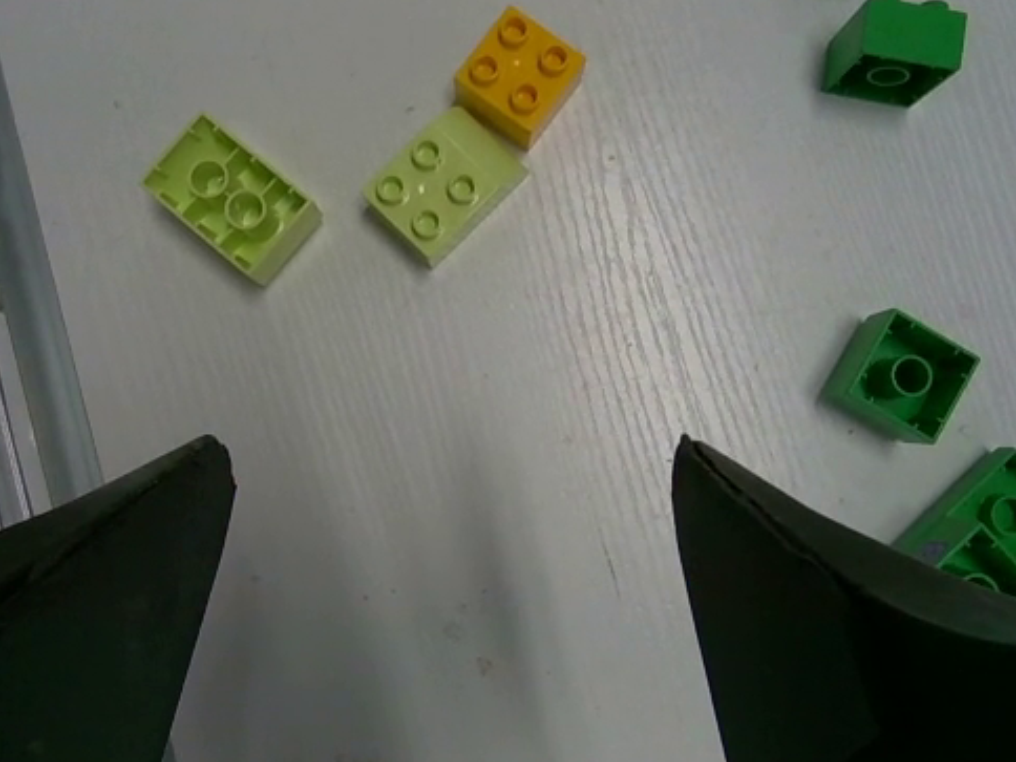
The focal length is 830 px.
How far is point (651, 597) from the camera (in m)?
0.273
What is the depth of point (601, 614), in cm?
27.2
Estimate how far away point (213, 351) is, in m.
0.280
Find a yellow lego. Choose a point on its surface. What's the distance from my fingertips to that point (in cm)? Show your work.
Where the fingertips would meet: at (450, 458), depth ≈ 14.9 cm
Yellow lego: at (519, 76), depth ≈ 26.9 cm
Forward = object depth - fingertip depth = 26.9 - 14.9 = 12.0 cm
Right of the fingertips ≈ 1.7 cm
Down from the fingertips ≈ -11.2 cm
Straight-line distance = sqrt(forward^2 + right^2 + down^2) = sqrt(12.0^2 + 1.7^2 + (-11.2)^2) = 16.5 cm
